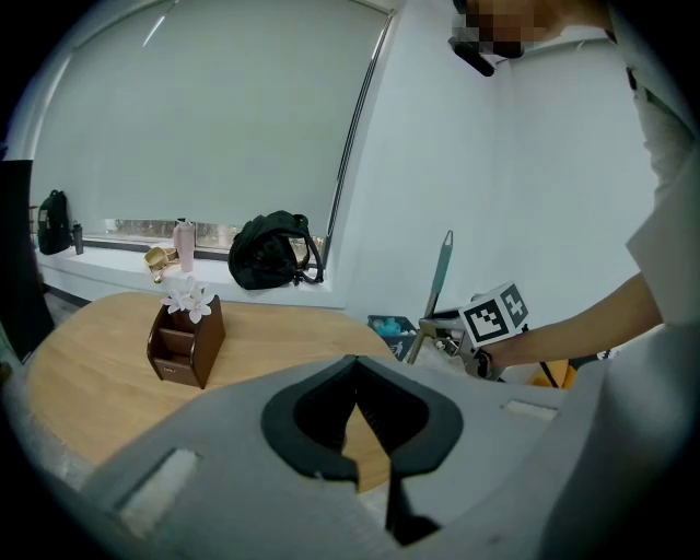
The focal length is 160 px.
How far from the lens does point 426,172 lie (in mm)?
762

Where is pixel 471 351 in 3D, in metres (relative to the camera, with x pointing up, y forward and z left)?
(-0.117, 0.213, -0.187)

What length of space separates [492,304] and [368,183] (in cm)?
70.9

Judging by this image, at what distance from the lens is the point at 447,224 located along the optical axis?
929 mm

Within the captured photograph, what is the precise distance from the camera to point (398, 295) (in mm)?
1007

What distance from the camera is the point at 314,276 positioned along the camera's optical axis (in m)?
0.955

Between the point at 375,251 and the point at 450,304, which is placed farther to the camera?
the point at 450,304

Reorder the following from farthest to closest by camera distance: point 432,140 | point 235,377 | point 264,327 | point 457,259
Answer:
point 457,259 → point 432,140 → point 264,327 → point 235,377

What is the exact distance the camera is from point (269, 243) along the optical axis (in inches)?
24.74

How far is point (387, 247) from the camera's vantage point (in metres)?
0.861

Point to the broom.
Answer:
(441, 273)

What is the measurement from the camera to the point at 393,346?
0.805 meters

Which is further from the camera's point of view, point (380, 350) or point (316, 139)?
point (316, 139)

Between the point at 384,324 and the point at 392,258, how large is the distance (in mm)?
362

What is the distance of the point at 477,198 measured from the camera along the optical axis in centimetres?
93.1

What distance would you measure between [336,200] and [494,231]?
1120mm

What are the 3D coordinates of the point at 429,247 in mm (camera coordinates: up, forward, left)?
(179, 945, -467)

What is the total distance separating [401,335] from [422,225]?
2.007 ft
